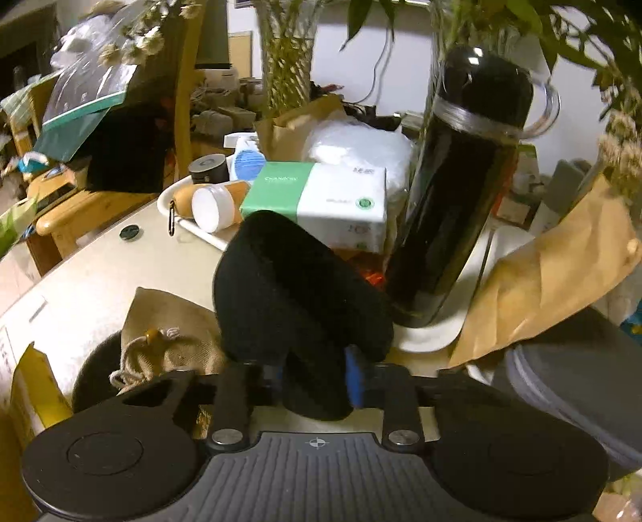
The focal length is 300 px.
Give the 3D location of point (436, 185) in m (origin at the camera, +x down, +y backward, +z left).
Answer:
(-0.064, -0.189, -0.082)

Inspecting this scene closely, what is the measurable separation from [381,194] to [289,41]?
0.936 ft

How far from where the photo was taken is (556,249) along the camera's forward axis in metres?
0.196

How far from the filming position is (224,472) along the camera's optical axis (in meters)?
0.044

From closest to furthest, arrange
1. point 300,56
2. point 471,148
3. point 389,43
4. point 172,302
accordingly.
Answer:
point 471,148
point 172,302
point 300,56
point 389,43

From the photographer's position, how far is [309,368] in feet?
0.526

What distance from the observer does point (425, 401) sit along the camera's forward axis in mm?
69

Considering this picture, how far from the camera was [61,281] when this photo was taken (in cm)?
29.4

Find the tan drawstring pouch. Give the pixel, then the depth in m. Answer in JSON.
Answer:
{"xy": [168, 329], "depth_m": 0.184}

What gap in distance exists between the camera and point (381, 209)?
0.250 m

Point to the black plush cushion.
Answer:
(297,289)

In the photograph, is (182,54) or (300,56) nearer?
(300,56)

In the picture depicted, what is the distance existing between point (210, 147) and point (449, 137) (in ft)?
2.549

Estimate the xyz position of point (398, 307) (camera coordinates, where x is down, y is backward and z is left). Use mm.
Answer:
(27, -273, -76)

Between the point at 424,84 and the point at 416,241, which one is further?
the point at 424,84

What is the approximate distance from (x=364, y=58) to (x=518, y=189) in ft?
2.056

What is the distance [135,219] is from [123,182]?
0.230 m

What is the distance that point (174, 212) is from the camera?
13.50 inches

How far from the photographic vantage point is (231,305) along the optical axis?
184mm
